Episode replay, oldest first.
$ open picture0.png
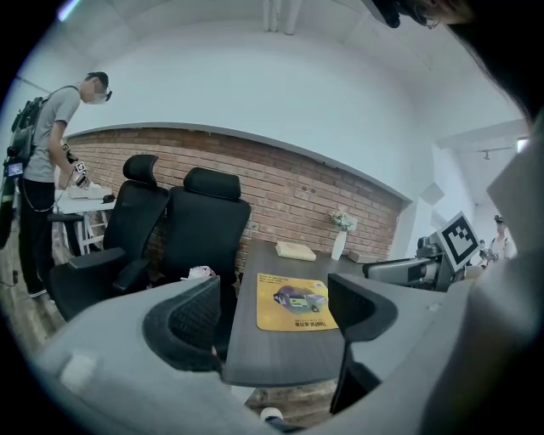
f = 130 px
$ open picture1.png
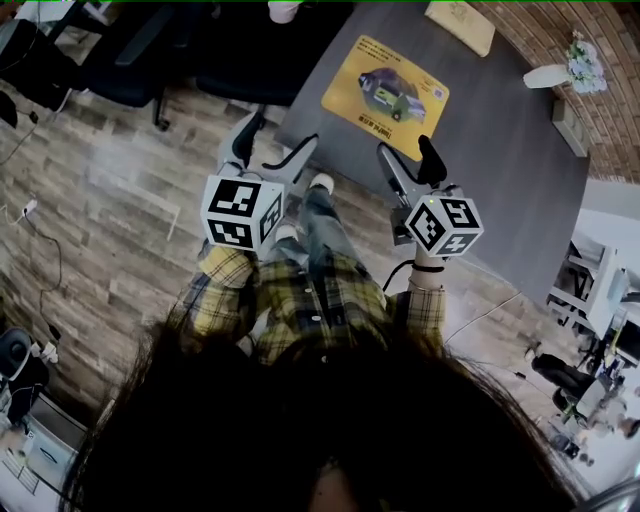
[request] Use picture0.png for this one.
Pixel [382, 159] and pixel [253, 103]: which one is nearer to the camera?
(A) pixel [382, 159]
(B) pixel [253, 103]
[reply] (B)
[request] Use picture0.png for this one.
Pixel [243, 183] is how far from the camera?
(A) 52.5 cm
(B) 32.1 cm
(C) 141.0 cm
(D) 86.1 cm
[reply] (D)
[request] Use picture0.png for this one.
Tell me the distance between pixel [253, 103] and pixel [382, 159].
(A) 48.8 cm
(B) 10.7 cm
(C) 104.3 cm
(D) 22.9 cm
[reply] (C)
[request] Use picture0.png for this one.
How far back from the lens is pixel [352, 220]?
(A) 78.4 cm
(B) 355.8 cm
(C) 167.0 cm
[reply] (A)
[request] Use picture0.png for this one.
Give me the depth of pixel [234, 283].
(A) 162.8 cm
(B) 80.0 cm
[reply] (B)
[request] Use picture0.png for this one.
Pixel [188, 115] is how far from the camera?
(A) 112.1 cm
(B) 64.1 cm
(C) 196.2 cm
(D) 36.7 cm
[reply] (B)
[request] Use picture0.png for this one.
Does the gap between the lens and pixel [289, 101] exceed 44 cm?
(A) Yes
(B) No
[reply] (A)
